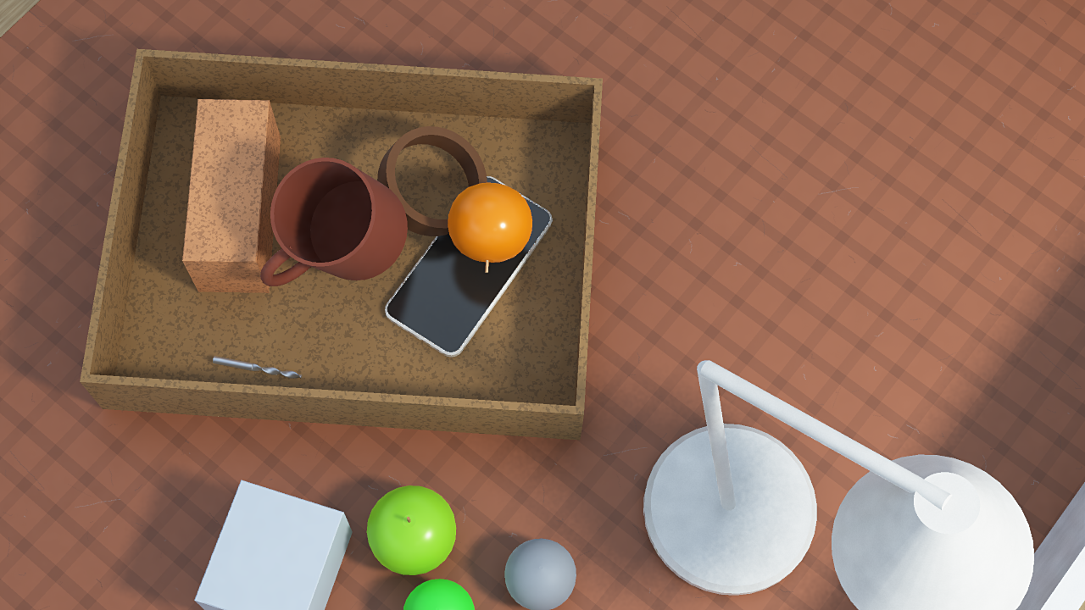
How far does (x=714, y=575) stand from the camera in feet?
4.203

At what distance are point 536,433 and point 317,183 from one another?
27.3 cm

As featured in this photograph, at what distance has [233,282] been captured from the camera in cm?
135.1

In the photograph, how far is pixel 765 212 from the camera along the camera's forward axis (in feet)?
4.633

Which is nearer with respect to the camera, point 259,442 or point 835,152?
point 259,442

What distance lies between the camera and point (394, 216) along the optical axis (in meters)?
1.299

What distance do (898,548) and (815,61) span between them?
0.594m

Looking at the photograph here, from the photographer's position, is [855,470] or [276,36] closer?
[855,470]

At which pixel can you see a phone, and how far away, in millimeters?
(457, 289), 1370 millimeters

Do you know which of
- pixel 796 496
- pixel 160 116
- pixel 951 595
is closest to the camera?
pixel 951 595

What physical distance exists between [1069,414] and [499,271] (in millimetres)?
497

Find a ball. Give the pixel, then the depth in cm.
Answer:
(540, 574), 124.1 cm

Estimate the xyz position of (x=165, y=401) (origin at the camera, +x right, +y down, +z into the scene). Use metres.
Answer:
(-0.307, 0.078, 1.305)

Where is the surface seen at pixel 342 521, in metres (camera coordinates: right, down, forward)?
(-0.155, 0.169, 1.247)

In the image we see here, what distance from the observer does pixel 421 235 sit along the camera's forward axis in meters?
1.395

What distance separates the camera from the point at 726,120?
1.443 m

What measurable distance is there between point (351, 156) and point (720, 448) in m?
0.449

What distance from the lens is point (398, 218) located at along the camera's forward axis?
1.311 m

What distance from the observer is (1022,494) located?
132.7cm
